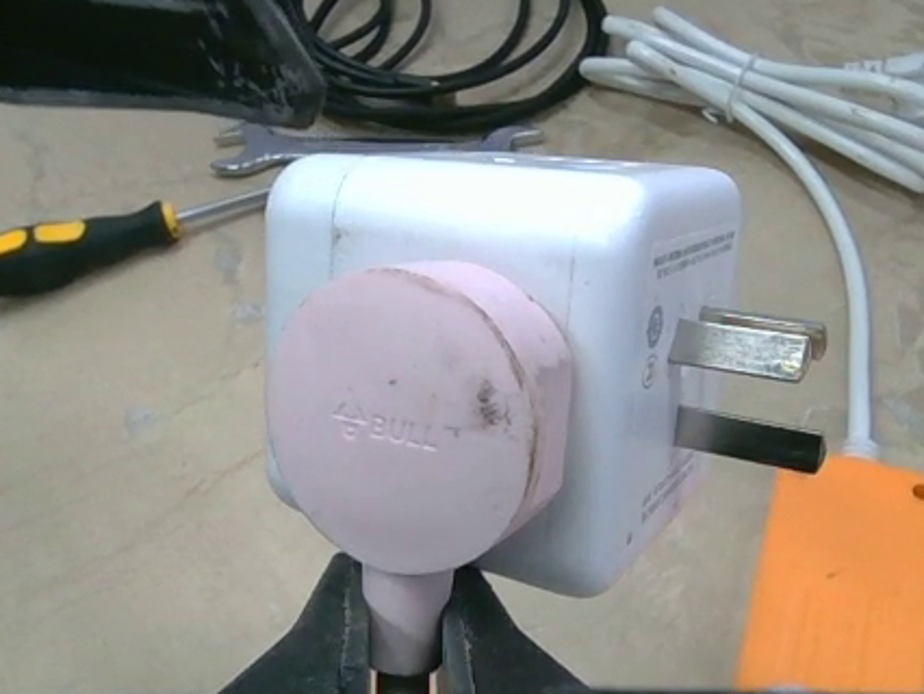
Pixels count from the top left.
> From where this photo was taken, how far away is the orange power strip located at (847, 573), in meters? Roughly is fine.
0.28 m
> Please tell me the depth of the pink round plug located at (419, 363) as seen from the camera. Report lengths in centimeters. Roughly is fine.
10 cm
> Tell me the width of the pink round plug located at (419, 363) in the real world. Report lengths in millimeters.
35 mm
